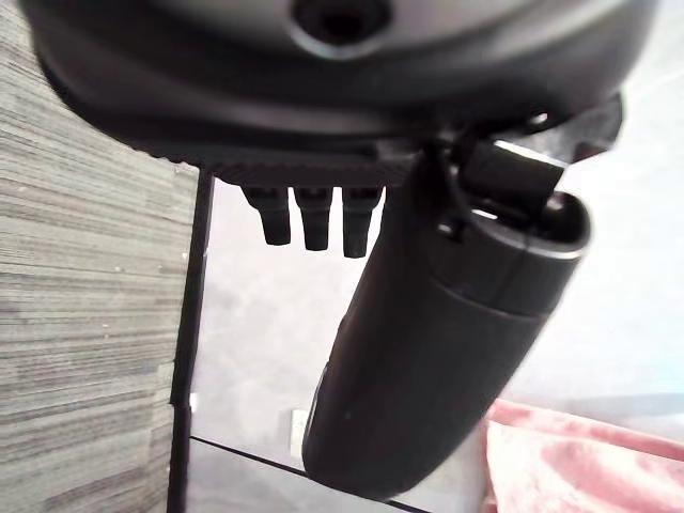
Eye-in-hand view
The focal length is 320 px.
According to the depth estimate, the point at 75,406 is 60.1 cm from the camera.
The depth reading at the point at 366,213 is 13.9 cm.
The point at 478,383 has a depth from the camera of 6.2 cm.
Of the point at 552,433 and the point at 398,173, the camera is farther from the point at 552,433.
